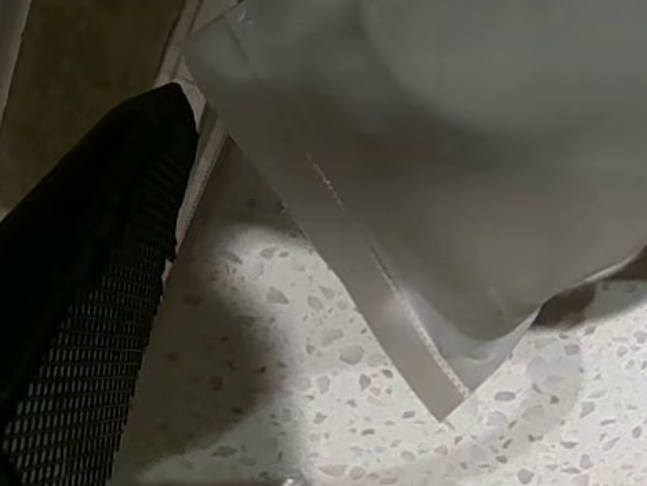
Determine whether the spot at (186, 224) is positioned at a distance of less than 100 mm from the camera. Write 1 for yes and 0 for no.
0
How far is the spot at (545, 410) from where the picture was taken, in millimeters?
Approx. 178 mm
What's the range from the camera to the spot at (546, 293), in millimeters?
Approx. 145 mm
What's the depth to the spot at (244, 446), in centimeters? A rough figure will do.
Approx. 19 cm
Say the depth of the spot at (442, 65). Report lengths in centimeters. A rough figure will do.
Approx. 12 cm
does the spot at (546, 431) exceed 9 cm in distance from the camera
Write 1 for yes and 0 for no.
1
